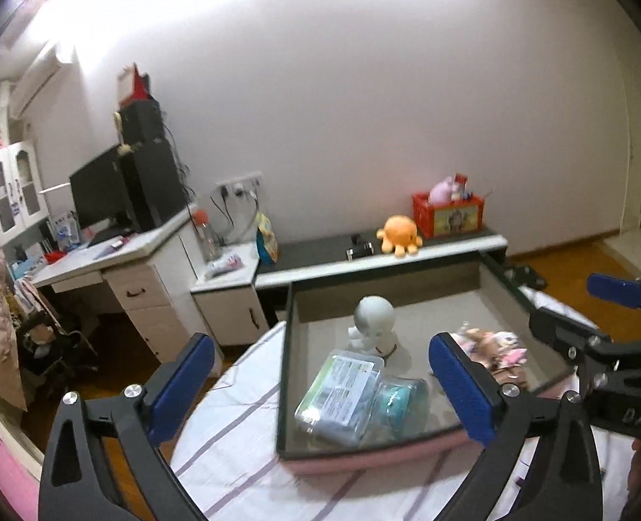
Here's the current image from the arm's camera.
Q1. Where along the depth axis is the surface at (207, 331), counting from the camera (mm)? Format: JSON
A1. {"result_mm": 1119}

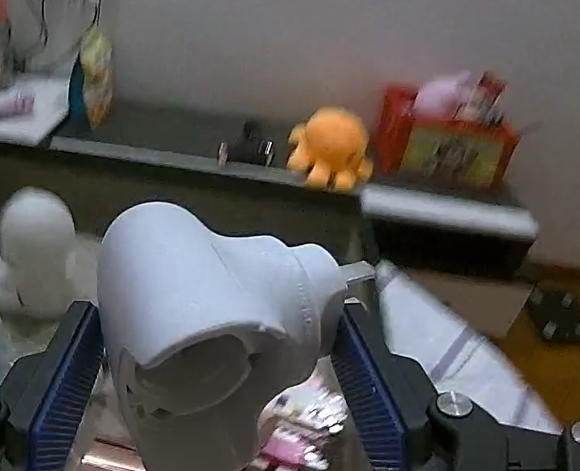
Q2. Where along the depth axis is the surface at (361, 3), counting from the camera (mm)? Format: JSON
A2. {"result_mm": 1120}

